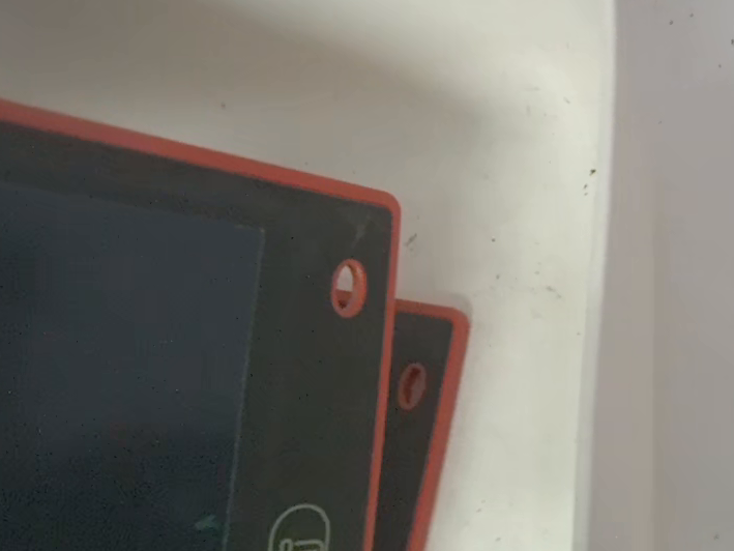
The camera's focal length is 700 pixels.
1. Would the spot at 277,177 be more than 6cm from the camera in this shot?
yep
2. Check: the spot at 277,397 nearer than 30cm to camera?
yep
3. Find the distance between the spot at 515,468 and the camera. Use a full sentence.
The camera is separated from the spot at 515,468 by 17.2cm.
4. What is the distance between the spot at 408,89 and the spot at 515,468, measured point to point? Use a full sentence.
Going straight from the spot at 408,89 to the spot at 515,468 covers 10.4cm.
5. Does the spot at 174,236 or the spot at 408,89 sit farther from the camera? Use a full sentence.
Depth comparison of the spot at 174,236 and the spot at 408,89: the farther is the spot at 408,89.
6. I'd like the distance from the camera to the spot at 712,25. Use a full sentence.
Seen from the camera, the spot at 712,25 lies at a depth of 18.4cm.
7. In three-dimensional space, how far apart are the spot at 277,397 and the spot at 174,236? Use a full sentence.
Measured in 3D, the distance from the spot at 277,397 to the spot at 174,236 is 3.6cm.
